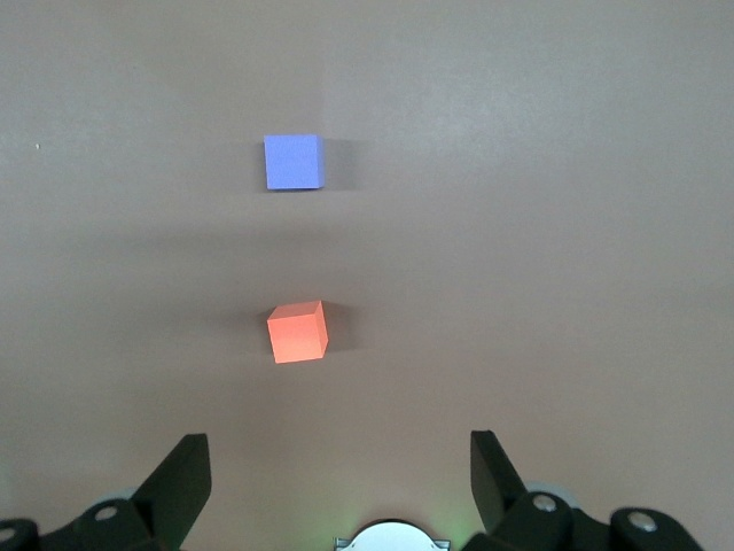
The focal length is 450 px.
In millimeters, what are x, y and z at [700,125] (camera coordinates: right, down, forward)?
(408, -187, 543)

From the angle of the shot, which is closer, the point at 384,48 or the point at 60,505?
the point at 384,48

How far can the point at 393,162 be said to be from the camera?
1.847 ft

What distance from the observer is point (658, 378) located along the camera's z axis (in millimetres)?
629

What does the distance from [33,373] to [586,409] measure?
2.674ft

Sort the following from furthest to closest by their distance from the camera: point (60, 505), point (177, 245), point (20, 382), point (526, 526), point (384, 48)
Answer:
point (60, 505), point (20, 382), point (177, 245), point (384, 48), point (526, 526)

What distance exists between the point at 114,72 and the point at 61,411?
49.5 centimetres

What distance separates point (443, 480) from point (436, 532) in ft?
0.32

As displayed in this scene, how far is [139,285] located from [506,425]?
22.15 inches

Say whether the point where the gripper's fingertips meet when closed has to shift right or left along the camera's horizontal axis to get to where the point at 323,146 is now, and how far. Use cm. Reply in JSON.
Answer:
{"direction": "left", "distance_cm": 4.7}

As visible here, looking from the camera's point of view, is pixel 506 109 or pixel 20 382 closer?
pixel 506 109

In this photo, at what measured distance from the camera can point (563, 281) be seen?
0.60m

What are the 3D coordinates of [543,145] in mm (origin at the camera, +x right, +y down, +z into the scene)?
(217, -165, 553)

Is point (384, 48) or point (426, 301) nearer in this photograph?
point (384, 48)

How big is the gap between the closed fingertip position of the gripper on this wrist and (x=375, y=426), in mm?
523

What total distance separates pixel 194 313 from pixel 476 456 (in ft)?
1.82

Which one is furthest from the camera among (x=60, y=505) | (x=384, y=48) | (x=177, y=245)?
(x=60, y=505)

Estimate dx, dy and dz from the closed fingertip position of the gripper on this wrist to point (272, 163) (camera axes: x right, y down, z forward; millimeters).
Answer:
(-101, -190, 345)

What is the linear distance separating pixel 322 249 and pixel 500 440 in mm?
387

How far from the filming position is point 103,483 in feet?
2.29

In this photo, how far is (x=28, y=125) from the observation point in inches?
22.02

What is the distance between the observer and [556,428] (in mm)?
654

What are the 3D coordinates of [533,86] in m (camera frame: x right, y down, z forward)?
(0.199, -0.232, 0.536)

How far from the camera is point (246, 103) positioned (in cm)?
54.9

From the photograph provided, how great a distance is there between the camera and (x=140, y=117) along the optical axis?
21.84 inches

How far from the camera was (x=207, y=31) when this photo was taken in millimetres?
528

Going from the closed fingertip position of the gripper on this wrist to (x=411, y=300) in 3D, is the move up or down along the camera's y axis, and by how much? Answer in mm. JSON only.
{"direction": "up", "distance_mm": 29}
